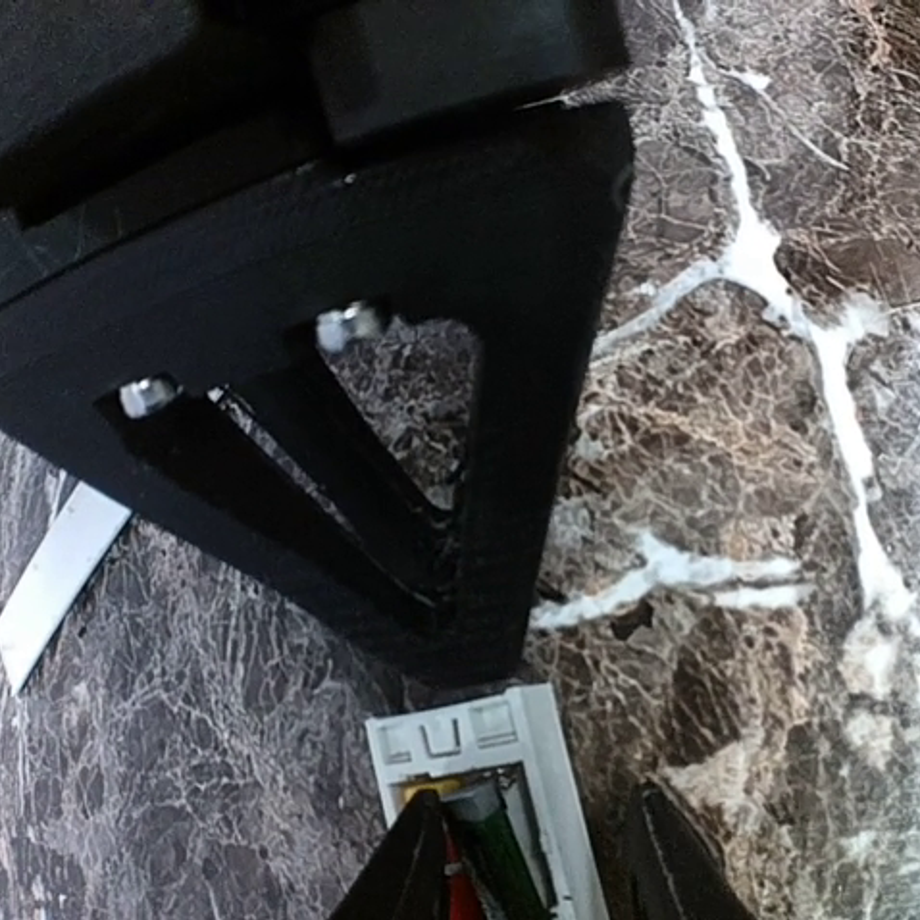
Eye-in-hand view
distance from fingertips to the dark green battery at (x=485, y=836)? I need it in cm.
0.9 cm
